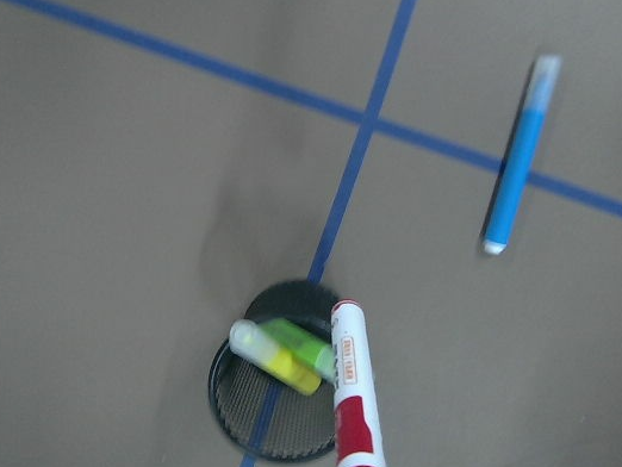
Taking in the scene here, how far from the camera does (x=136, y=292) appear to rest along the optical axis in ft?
1.349

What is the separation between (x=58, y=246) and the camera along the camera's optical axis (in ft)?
1.340

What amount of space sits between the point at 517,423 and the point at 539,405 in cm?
2.1

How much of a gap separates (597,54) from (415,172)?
0.479 ft

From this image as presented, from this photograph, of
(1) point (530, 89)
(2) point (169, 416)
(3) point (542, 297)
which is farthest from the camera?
(2) point (169, 416)

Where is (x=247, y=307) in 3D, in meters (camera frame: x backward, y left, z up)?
(-0.409, 0.047, -0.055)

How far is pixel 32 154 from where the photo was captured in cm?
40.0

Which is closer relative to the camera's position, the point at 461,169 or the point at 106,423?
the point at 461,169

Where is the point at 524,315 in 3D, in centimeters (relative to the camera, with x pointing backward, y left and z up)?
(-40.1, -15.7, -6.0)

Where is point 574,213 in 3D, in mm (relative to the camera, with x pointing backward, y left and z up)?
(-389, -188, 14)

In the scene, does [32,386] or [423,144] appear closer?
[423,144]

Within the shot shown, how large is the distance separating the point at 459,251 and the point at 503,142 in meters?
0.083

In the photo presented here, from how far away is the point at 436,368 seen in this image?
0.410 metres

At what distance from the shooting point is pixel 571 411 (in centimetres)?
41.0

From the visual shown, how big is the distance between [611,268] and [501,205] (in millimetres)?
98

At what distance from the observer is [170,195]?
0.399 meters

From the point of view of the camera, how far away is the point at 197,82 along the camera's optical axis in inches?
15.23

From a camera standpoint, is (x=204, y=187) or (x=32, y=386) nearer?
(x=204, y=187)

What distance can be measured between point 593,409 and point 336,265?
0.223m

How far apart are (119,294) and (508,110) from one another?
12.14 inches

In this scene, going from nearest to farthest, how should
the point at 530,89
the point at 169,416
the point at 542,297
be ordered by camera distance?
the point at 530,89
the point at 542,297
the point at 169,416

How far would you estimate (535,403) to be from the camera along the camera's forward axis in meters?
0.410

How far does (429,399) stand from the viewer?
0.413 metres
